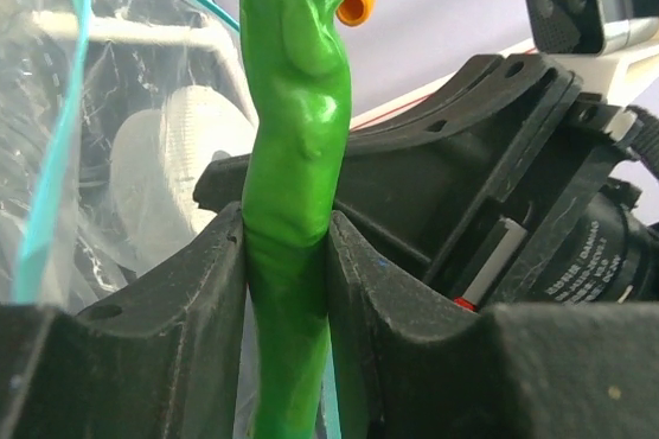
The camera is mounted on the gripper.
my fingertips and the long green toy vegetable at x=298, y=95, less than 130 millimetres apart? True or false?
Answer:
true
